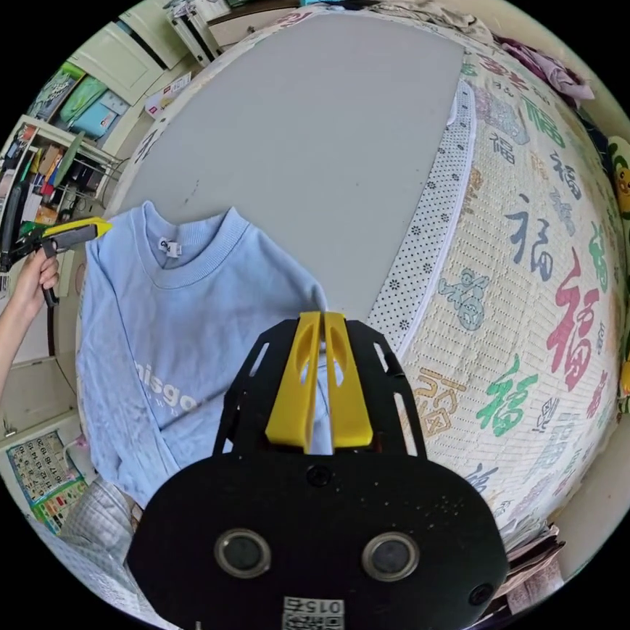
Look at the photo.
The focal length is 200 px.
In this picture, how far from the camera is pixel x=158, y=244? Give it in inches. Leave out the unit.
11
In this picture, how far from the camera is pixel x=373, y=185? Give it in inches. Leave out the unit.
9
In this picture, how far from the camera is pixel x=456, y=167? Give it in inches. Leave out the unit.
9
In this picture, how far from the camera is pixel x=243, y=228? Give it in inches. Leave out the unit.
10
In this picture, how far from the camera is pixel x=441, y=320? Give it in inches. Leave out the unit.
10
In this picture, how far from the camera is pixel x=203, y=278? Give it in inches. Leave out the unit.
10
